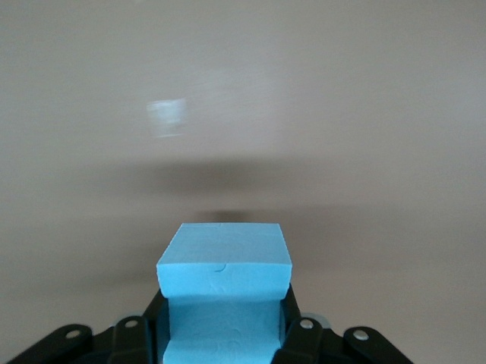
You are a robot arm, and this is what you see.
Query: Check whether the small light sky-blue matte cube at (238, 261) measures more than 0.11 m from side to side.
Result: No
